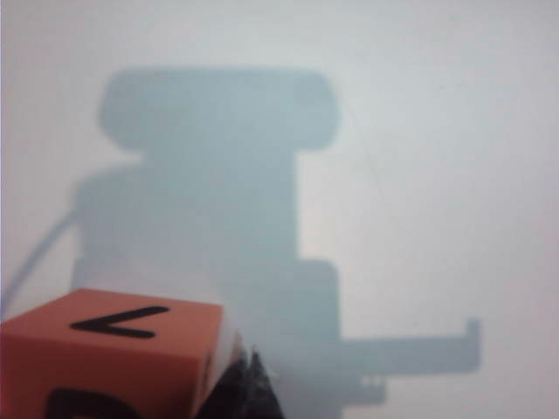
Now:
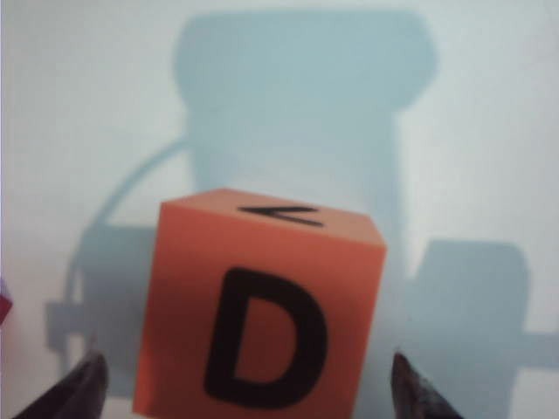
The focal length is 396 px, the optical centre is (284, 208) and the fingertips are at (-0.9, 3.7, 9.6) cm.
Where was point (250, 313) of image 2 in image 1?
out of view
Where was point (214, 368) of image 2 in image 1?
out of view
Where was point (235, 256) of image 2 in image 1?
[57, 379]
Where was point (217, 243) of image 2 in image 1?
[39, 367]
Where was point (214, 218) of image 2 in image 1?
[36, 343]
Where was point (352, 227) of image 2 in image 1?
[187, 331]
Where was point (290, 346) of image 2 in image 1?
out of view
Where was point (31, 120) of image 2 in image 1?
out of view
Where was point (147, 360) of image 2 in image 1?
out of view
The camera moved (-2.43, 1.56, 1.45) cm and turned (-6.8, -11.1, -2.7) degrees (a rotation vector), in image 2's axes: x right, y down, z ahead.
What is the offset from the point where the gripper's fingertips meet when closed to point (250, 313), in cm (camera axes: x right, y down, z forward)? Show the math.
Match in image 1: out of view, so can't triangulate
Estimated depth ≈ 8.8 cm
Right of the camera = (x − centre x) × depth / focal length = (250 − 284) × 8.8 / 396 = -0.8 cm
Down from the camera = (y − centre y) × depth / focal length = (313 − 208) × 8.8 / 396 = 2.3 cm
From the fingertips = (right, down, depth) − fingertips = (-0.8, 2.3, 8.8) − (-0.9, 3.7, 9.6) = (0.1, -1.4, -0.8) cm
Would the fingertips close on that exact spot? maybe
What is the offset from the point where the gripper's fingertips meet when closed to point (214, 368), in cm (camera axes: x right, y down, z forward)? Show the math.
Match in image 1: out of view, so can't triangulate
Estimated depth ≈ 9.0 cm
Right of the camera = (x − centre x) × depth / focal length = (214 − 284) × 9.0 / 396 = -1.6 cm
Down from the camera = (y − centre y) × depth / focal length = (368 − 208) × 9.0 / 396 = 3.6 cm
From the fingertips = (right, down, depth) − fingertips = (-1.6, 3.6, 9.0) − (-0.9, 3.7, 9.6) = (-0.7, -0.1, -0.6) cm
Would the fingertips close on that exact spot? yes
